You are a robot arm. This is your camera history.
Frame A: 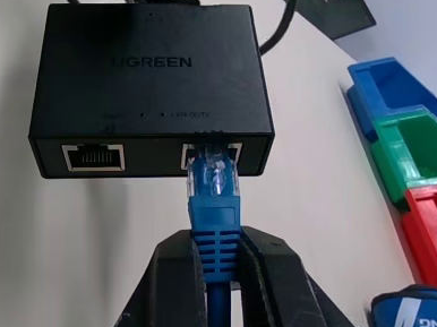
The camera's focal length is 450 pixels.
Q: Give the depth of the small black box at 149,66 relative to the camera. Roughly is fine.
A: 13 cm
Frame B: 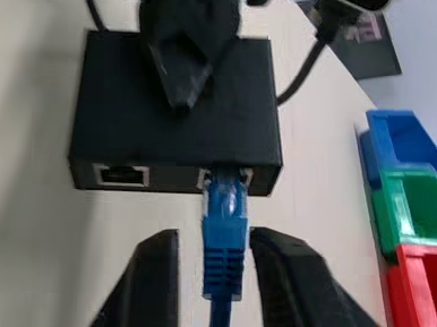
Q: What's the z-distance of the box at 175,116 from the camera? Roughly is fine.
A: 11 cm
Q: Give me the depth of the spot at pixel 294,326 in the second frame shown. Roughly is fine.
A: 7 cm
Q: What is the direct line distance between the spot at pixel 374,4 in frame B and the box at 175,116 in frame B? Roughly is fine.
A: 11 cm
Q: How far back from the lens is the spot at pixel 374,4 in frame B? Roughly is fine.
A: 18 cm
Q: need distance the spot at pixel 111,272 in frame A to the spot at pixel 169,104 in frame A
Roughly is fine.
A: 11 cm
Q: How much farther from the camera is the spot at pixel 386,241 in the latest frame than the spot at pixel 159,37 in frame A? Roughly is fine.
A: 41 cm
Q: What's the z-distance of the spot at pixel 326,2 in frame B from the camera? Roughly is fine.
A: 19 cm
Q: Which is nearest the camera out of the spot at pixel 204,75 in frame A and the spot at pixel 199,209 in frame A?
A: the spot at pixel 199,209 in frame A
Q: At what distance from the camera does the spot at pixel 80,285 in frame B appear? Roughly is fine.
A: 19 cm
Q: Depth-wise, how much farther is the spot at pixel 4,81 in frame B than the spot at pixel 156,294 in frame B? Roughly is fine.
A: 13 cm
